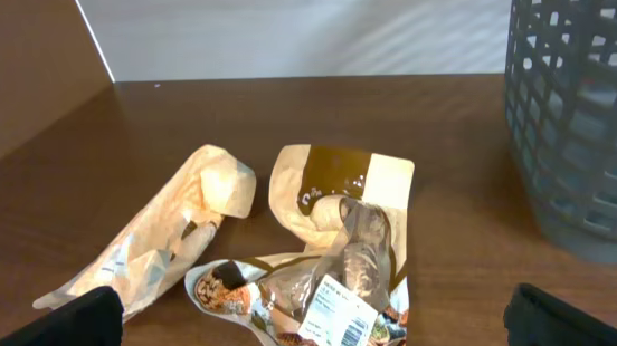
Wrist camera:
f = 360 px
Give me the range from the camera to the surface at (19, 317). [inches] About 11.8 inches.
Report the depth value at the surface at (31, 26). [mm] About 563 millimetres.
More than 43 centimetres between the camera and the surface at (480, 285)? Nope.
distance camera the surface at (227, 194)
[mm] About 339 millimetres.
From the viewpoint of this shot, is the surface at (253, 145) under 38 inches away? Yep.
